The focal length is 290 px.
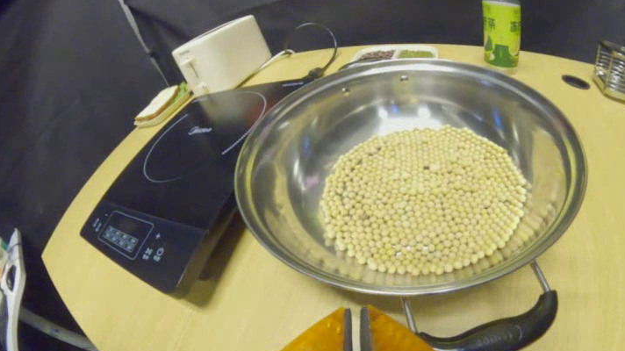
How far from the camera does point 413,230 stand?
0.680ft

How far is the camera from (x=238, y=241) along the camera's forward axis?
271mm

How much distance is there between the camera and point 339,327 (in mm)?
113

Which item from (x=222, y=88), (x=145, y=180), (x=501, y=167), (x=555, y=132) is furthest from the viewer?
(x=222, y=88)

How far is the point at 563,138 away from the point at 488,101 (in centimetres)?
9.9

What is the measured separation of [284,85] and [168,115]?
378 mm

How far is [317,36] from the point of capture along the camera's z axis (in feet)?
2.331

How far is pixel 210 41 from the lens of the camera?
0.505m

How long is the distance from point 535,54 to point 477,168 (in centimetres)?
47.5

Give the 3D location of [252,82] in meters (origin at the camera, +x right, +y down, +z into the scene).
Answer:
(-0.142, -0.241, 0.610)

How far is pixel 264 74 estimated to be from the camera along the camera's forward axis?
2.080 feet

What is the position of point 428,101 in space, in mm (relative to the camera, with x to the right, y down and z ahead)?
(124, -95, 282)

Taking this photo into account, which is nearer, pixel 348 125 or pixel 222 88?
pixel 348 125

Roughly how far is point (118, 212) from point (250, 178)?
0.215 metres

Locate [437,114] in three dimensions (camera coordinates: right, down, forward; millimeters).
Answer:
(133, -78, 279)

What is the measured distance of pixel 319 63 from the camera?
1.925ft

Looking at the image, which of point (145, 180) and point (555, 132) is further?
point (145, 180)

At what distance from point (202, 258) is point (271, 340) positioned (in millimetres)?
97

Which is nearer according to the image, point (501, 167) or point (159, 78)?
point (501, 167)

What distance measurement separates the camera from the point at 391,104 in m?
0.296

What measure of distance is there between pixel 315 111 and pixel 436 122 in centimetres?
13.0

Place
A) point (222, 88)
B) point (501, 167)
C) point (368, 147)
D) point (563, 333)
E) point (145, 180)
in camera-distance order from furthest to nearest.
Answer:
point (222, 88) → point (145, 180) → point (368, 147) → point (501, 167) → point (563, 333)

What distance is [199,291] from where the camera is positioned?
0.241 metres
